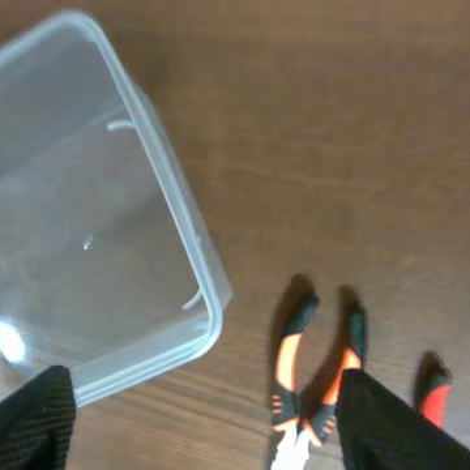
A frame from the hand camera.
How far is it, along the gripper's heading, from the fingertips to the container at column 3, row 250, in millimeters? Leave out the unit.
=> 229
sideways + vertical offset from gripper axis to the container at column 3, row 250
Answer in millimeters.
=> 162 left, 81 down
